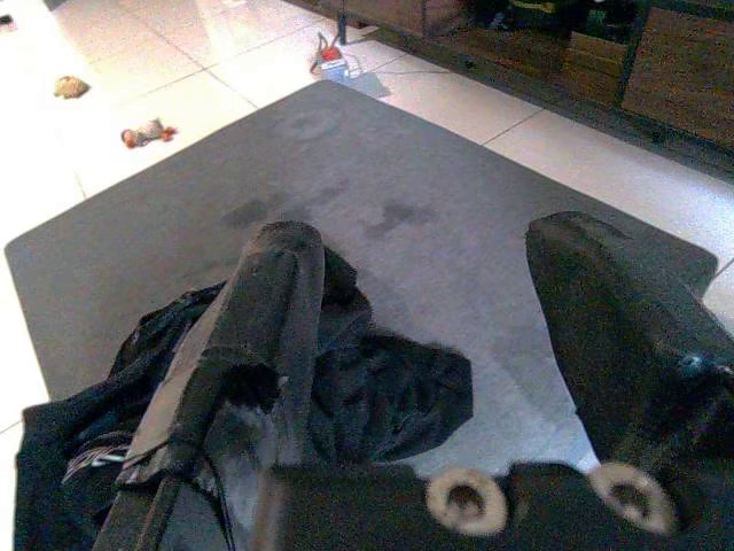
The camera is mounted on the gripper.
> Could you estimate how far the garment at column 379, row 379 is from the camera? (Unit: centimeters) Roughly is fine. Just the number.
30
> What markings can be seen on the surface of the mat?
Darker blotchy patches
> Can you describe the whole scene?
Two dark gripper fingers reach over a grey mat on a pale tiled floor, with crumpled black fabric by the left finger. A few small objects, some with red parts, lie on the tiles beyond the mat. Brown wooden furniture with open shelving stands at the upper right.
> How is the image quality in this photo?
The photo is grainy and soft, with the floor at the upper left washed out by bright light.
